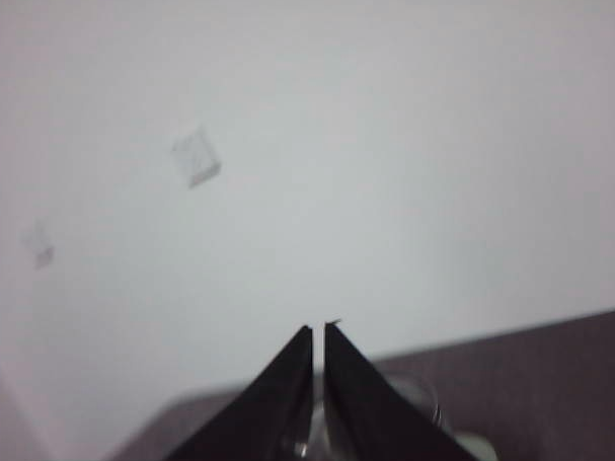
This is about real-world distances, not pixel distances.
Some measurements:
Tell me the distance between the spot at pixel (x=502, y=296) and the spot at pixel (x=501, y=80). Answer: They're about 13.5 inches apart.
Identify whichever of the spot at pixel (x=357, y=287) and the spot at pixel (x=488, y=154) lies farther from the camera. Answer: That's the spot at pixel (x=357, y=287).
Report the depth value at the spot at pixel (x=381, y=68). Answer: It's 27.3 inches away.
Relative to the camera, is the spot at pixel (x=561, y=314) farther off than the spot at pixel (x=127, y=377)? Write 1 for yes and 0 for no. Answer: 0
